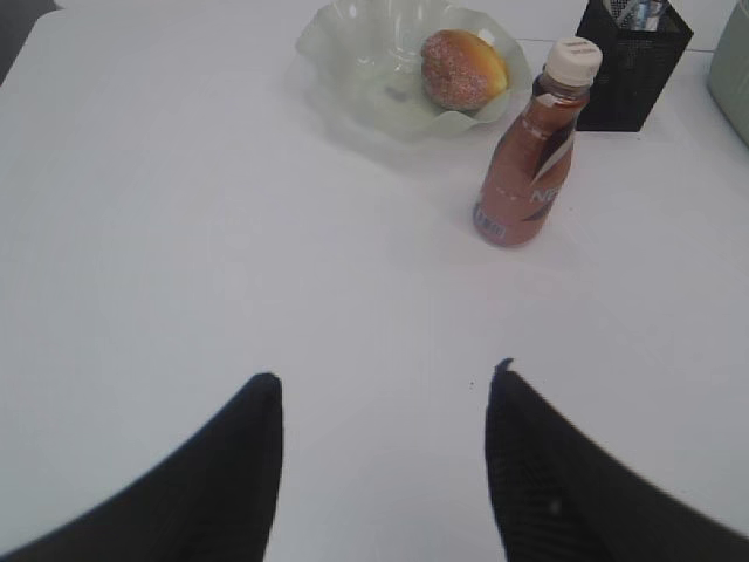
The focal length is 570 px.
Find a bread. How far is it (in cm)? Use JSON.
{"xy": [464, 73], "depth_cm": 52.3}
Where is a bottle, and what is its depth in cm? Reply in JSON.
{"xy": [531, 158], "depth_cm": 40.4}
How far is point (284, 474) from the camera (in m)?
0.342
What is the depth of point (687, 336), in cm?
43.5
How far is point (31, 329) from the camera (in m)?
0.384
